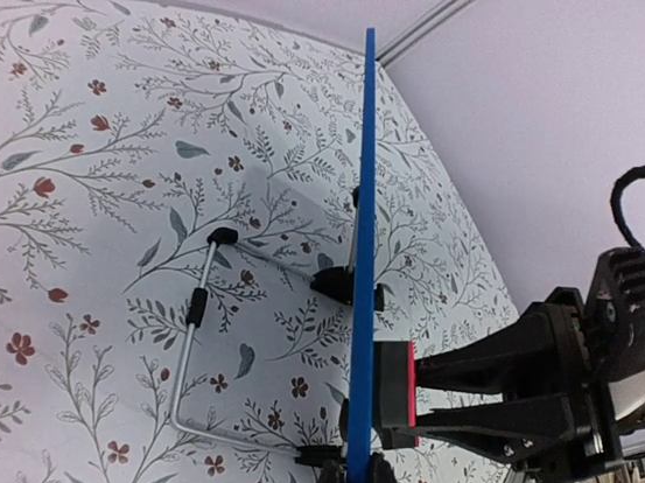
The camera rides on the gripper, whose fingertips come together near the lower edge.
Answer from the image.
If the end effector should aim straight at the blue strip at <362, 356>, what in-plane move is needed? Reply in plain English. 0.1 inches right and 0.9 inches up in the tool frame.
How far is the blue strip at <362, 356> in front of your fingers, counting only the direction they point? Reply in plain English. About 0.9 inches along the axis.
